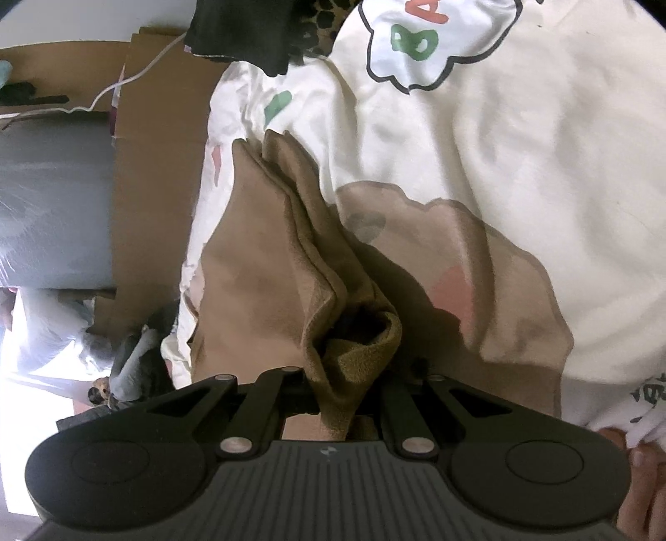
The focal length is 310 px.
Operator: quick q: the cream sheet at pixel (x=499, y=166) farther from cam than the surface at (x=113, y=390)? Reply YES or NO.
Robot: NO
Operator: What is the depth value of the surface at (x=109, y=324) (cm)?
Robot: approximately 86.0 cm
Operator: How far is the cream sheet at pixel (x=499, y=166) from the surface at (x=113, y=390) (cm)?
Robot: approximately 107.0 cm
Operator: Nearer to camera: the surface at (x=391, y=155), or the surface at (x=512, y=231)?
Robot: the surface at (x=512, y=231)
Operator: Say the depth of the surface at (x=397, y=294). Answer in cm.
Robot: approximately 15.9 cm
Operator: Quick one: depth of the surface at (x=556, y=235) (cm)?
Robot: approximately 9.4 cm
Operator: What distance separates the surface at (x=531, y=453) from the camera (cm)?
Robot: approximately 4.7 cm
